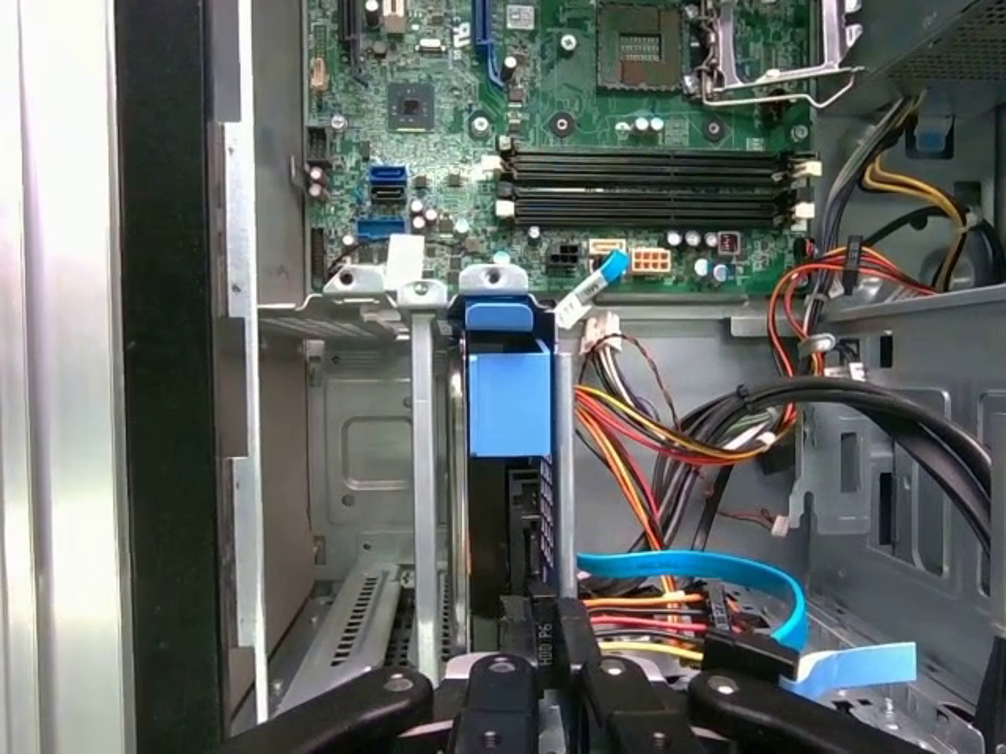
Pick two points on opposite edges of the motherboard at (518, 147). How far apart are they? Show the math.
True size ≈ 24.4 cm
Edge pixels: (307, 147), (811, 147)
Apparent size = 811 - 307 = 504 px
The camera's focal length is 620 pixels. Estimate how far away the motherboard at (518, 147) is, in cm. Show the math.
Distance from the camera = focal length · true size / apparent size = 620 · 24.4 / 504 = 30.0 cm
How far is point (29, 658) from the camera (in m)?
0.299
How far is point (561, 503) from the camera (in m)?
0.164
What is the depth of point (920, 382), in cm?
23.9
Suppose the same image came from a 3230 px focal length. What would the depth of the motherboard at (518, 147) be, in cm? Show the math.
Distance from the camera = focal length · true size / apparent size = 3230 · 24.4 / 504 = 156.4 cm
